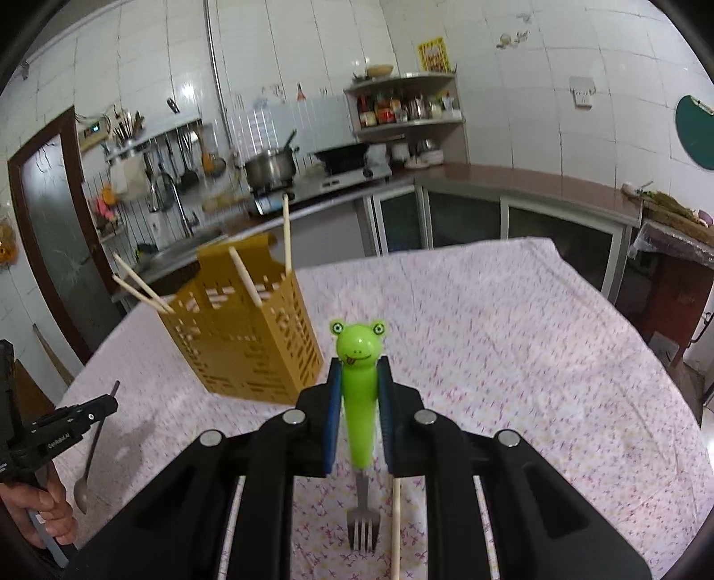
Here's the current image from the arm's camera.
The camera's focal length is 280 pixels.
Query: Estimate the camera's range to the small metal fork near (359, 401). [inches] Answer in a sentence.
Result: The z-distance from the camera to the small metal fork near (359, 401) is 4 inches.
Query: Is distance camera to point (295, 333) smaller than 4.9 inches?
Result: no
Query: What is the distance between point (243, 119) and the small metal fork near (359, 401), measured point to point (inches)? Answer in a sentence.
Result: Going straight from point (243, 119) to the small metal fork near (359, 401) covers 66 inches.
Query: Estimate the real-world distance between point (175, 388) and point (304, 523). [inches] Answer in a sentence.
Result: The vector from point (175, 388) to point (304, 523) has a length of 11 inches.
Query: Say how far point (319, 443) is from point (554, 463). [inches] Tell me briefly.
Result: Straight-line distance, point (319, 443) to point (554, 463): 9 inches.
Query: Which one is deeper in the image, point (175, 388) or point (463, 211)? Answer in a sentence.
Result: Between point (175, 388) and point (463, 211), the one that lies farther from the camera is point (463, 211).
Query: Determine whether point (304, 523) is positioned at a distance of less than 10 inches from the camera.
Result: yes
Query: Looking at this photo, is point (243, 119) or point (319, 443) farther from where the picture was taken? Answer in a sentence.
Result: Of point (243, 119) and point (319, 443), the more distant from the viewpoint is point (243, 119).
